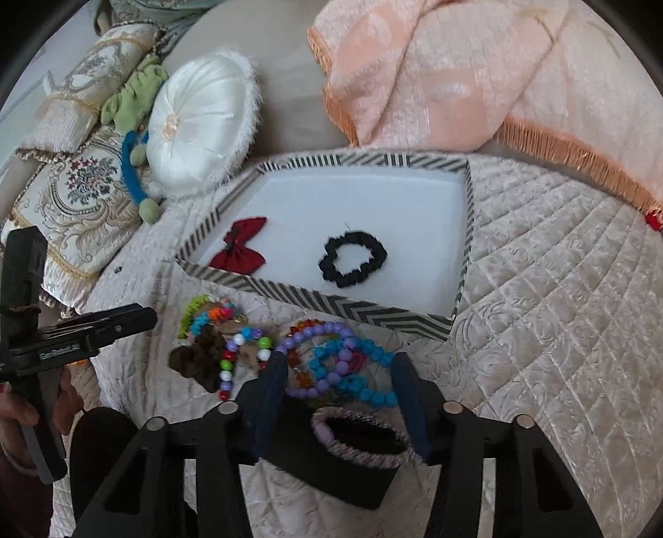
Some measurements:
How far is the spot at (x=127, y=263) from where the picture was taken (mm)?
428 mm
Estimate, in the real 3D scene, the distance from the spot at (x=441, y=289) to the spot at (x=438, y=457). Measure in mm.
161 mm
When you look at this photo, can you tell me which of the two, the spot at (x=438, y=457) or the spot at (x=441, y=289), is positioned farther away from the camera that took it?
the spot at (x=441, y=289)
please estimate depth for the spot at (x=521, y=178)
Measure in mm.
271 mm
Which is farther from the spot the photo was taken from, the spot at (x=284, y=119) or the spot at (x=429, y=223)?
the spot at (x=284, y=119)
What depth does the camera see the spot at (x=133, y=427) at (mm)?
202 mm
